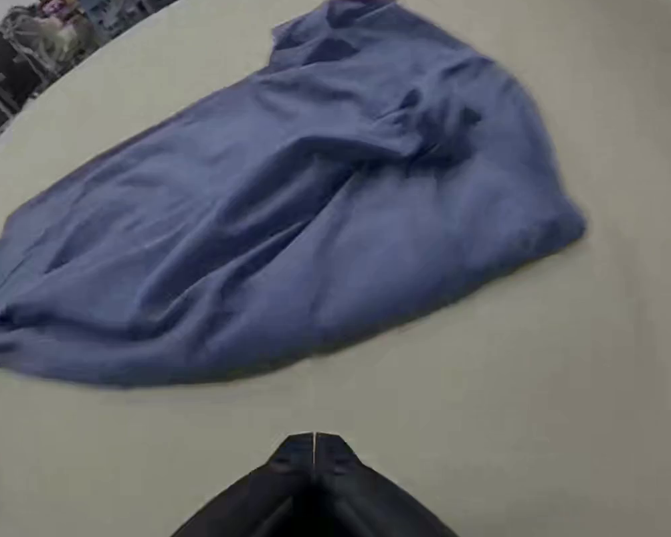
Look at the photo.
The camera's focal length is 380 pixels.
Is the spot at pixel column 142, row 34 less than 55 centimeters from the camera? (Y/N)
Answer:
N
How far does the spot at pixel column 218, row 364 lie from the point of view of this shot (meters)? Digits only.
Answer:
0.214
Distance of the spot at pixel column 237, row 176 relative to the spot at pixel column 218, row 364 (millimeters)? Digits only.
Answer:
151
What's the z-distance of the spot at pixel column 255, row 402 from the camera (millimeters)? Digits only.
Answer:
198
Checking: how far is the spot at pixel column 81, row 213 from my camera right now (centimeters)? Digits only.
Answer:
35.1
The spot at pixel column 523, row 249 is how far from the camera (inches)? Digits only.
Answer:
7.5
